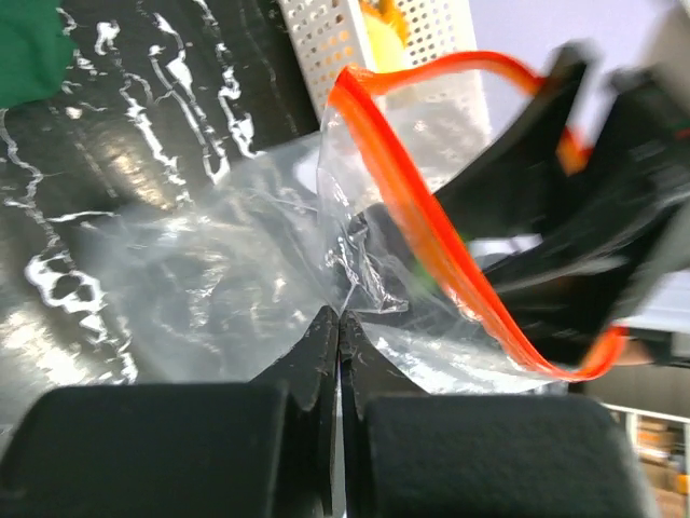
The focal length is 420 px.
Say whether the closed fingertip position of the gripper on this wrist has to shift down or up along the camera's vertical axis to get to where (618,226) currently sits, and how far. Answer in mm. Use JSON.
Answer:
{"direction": "up", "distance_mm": 31}

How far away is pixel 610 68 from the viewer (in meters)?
0.554

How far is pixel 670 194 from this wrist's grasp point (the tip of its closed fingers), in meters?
0.107

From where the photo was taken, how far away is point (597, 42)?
545 mm

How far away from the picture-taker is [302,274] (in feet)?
1.248

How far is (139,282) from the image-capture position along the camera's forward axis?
0.263 meters

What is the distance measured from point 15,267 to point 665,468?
4064mm

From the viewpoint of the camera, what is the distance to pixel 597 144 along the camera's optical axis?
0.587 ft

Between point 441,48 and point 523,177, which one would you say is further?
point 441,48

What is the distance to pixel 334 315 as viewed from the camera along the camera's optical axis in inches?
5.38

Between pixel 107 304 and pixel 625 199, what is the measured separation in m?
0.262

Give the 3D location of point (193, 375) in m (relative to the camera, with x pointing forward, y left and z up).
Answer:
(0.293, 0.107, -0.078)

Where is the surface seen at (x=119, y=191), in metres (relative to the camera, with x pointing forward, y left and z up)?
(0.253, 0.138, 0.043)

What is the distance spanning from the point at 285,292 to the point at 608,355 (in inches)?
9.85

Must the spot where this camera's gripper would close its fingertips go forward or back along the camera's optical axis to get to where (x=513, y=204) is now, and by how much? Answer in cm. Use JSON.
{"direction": "forward", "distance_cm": 7.3}

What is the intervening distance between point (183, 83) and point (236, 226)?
0.346 ft

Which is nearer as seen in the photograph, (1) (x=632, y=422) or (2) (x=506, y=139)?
(2) (x=506, y=139)

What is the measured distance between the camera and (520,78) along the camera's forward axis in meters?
0.190

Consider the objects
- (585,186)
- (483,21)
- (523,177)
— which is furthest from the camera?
(483,21)

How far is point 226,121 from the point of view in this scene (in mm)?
316

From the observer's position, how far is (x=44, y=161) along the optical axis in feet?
0.728

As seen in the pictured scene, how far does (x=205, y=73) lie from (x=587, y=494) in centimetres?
33.4

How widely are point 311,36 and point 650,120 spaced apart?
28.2 cm

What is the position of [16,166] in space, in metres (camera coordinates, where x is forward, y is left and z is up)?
(0.212, 0.169, 0.049)

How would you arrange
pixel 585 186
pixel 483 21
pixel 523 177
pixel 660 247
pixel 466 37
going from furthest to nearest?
pixel 483 21, pixel 466 37, pixel 523 177, pixel 585 186, pixel 660 247

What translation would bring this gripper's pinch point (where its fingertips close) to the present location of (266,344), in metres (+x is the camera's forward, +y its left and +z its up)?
(0.198, 0.064, -0.048)

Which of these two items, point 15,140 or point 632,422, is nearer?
point 15,140
